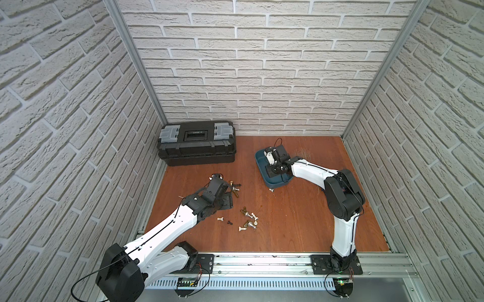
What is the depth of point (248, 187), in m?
0.988
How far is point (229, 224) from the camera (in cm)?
85.6
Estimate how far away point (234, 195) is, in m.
0.951
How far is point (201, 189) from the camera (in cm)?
63.7
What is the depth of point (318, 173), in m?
0.599
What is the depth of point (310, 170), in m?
0.633
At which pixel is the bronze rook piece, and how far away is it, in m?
(245, 225), 0.850 m
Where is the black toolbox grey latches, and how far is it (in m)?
(204, 141), 0.955 m
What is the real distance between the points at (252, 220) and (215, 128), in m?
0.524
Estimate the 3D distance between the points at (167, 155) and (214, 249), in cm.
52.6
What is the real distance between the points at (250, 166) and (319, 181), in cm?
53.1
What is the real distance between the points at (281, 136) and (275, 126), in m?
0.081
